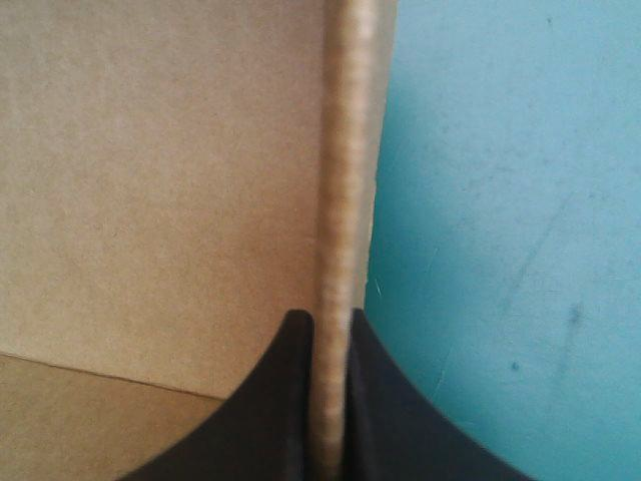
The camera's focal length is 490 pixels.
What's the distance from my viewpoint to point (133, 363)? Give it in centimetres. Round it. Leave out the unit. 19
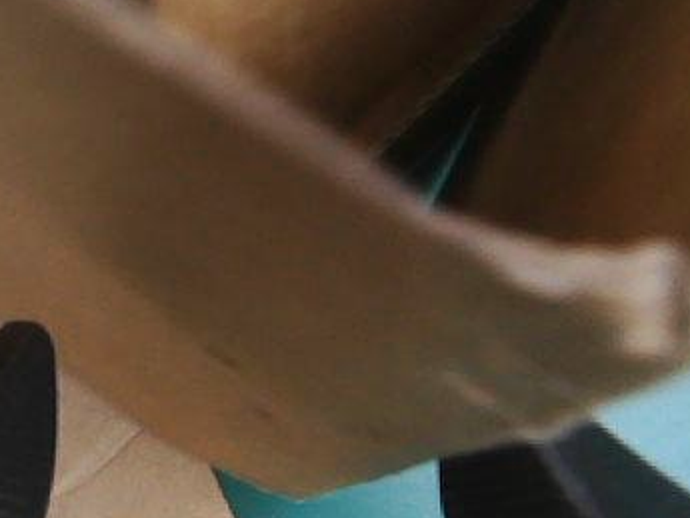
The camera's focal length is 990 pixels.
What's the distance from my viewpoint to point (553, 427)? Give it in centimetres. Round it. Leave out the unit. 10
